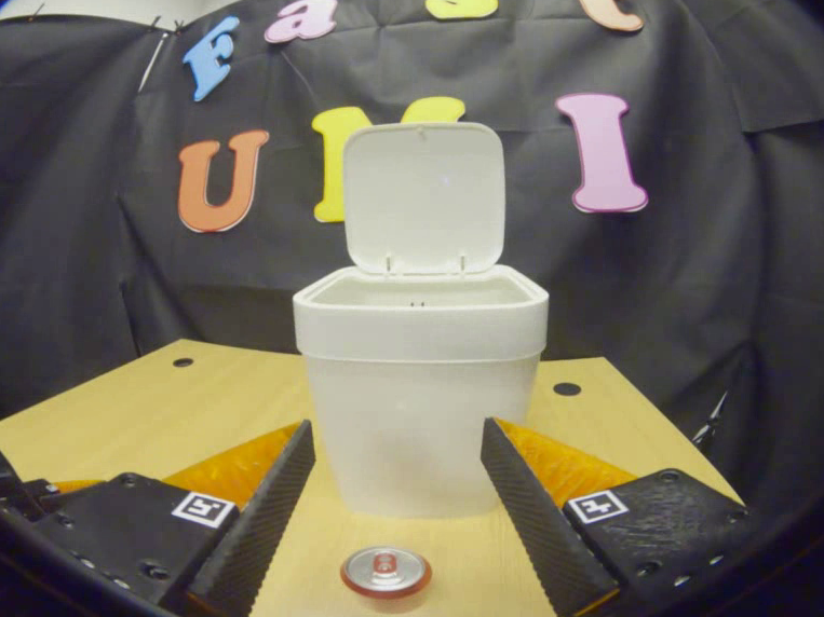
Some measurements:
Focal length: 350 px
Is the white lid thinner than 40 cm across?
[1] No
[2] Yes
2
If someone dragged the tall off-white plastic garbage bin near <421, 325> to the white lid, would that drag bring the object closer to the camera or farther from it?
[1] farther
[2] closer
1
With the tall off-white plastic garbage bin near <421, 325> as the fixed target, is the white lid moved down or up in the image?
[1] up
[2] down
2
